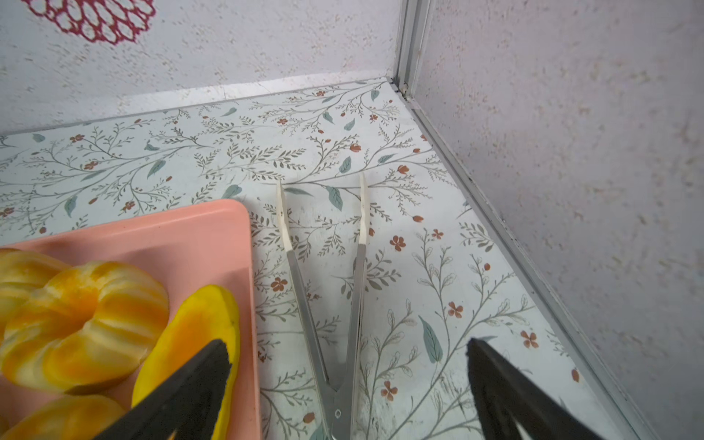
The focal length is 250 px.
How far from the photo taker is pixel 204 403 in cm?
8.1

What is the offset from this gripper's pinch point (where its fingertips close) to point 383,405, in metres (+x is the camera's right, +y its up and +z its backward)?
(0.027, -0.085, -0.092)

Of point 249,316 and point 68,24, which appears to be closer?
point 249,316

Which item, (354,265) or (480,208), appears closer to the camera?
(354,265)

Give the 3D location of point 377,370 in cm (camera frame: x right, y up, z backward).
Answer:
(2.2, -11.9, -19.9)

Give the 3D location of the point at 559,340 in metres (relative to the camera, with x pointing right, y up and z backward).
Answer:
(0.178, -0.101, -0.209)

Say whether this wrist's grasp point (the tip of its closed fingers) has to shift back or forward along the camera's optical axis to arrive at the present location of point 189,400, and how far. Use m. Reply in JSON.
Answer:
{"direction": "back", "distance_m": 0.022}

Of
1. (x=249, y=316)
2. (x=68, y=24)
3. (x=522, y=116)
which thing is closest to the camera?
(x=249, y=316)

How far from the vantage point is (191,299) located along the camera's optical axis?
19.0 centimetres

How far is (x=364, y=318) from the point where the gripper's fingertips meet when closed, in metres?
0.134

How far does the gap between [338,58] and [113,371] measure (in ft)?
1.604

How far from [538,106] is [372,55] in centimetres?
30.8

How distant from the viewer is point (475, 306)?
0.742 feet

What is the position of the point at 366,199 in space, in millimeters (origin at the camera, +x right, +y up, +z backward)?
(19, 16, -295)

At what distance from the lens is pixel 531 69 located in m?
0.261

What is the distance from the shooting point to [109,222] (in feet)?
0.920

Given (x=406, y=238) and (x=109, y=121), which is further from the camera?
(x=109, y=121)

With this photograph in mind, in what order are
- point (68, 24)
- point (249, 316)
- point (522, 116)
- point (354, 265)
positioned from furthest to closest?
point (68, 24) > point (522, 116) > point (354, 265) > point (249, 316)

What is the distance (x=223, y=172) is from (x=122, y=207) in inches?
4.64

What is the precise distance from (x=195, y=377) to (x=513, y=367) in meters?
0.098

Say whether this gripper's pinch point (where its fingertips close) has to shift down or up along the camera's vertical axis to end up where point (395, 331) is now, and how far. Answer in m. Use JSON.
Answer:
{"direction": "down", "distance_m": 0.045}

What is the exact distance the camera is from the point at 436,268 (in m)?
0.247

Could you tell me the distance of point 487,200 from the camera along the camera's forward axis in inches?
13.96

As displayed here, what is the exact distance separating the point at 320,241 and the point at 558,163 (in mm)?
259

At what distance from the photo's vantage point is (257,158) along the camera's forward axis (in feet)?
1.106

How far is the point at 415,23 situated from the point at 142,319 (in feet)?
1.688

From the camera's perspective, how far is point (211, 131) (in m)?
0.369
